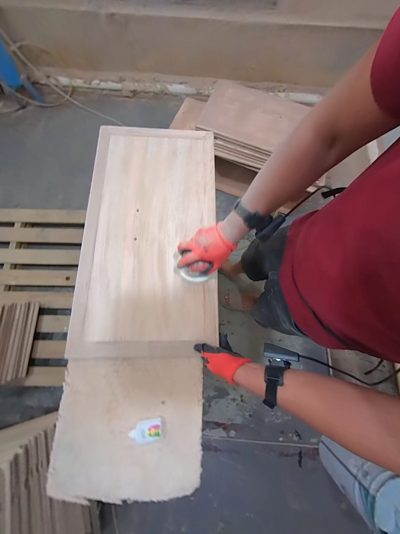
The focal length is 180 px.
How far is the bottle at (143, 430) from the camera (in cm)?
43.8
